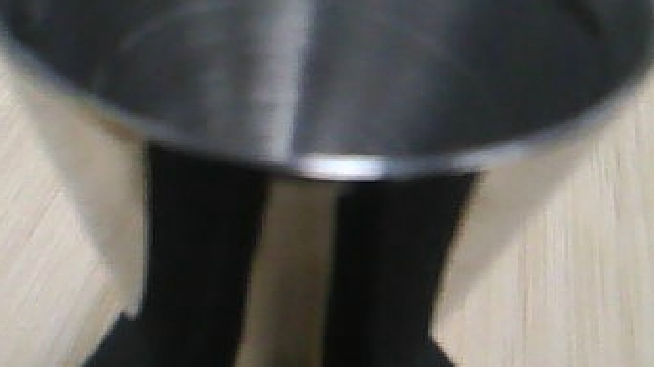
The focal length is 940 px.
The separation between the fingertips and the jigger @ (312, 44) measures 0.043 metres.
